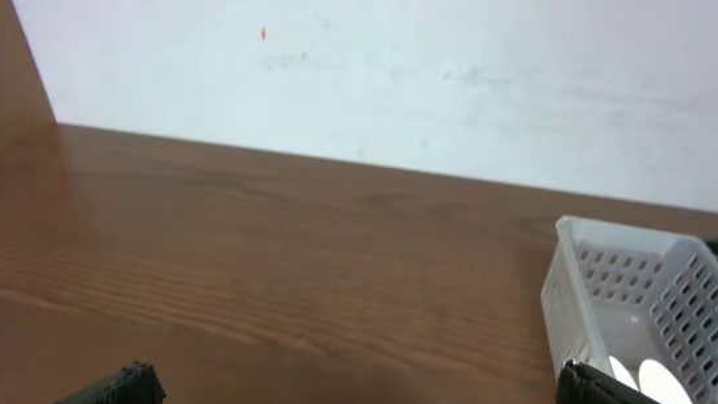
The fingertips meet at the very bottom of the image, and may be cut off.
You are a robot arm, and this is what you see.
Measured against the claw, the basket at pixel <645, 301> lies right.
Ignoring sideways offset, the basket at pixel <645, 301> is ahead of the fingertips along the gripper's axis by 27.2 cm.
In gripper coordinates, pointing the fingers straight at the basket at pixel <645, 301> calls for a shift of 28.4 cm to the right and 16.5 cm down.
